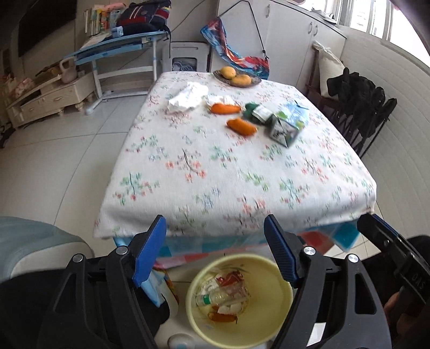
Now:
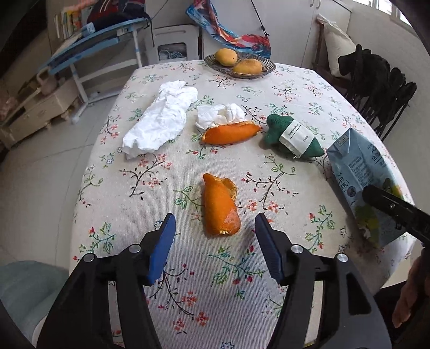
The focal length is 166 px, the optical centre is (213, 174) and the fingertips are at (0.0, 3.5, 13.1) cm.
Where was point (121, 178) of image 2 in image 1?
[163, 120]
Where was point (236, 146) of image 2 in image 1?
[227, 115]
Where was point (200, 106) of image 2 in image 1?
[210, 96]
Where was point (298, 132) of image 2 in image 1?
[262, 110]
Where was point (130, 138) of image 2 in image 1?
[173, 101]
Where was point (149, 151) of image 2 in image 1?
[182, 109]
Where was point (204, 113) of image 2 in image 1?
[211, 98]
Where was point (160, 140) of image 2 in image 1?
[188, 105]
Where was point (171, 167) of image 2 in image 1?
[192, 119]
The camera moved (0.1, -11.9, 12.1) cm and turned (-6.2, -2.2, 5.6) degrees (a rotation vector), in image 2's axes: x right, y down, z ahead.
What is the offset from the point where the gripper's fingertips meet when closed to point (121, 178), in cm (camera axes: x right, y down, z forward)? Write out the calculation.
Same point in image 1: (163, 120)
Lens distortion: too large to triangulate
Estimated depth: about 14.3 cm
Right of the camera: about -9.0 cm
Down from the camera: about 0.4 cm
Offset = (right, down, depth) - fingertips = (-9.0, 0.4, 14.3) - (0.0, 3.5, 13.1) = (-9.0, -3.1, 1.2) cm
Between the fingers? no
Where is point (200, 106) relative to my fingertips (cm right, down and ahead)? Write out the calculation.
Same point in image 1: (210, 96)
Lens distortion: too large to triangulate
Estimated depth: about 18.3 cm
Right of the camera: about -1.5 cm
Down from the camera: about -7.9 cm
Offset = (right, down, depth) - fingertips = (-1.5, -7.9, 18.3) - (0.0, 3.5, 13.1) = (-1.5, -11.4, 5.2) cm
Between the fingers? no
